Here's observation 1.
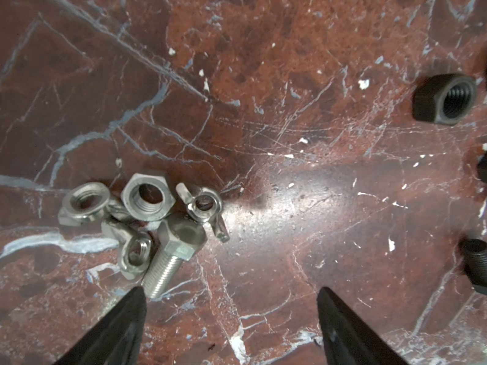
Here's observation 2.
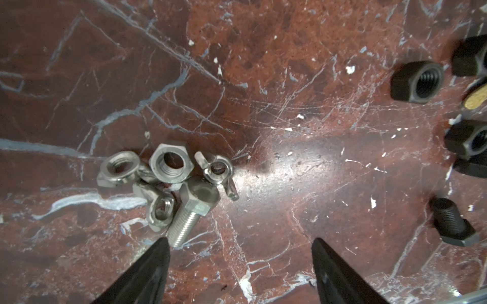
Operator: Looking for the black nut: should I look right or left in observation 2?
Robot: Right
